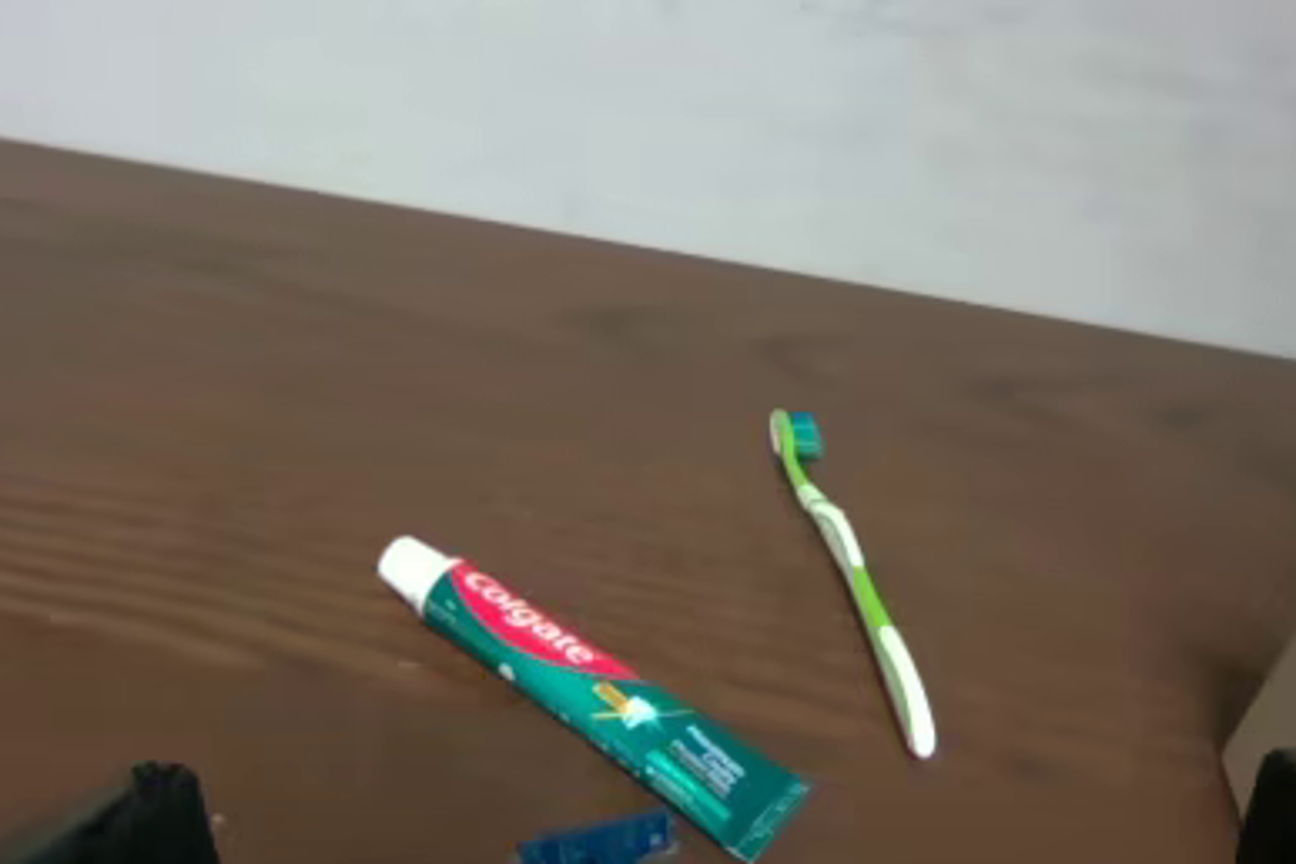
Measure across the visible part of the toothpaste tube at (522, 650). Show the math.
True size: about 14.6 cm
Edges: (382, 555), (778, 825)
Size in pixels = sqrt((778 - 382)^2 + (825 - 555)^2) = 479 px
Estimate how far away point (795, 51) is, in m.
0.554
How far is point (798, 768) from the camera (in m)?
0.319
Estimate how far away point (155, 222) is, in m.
0.543
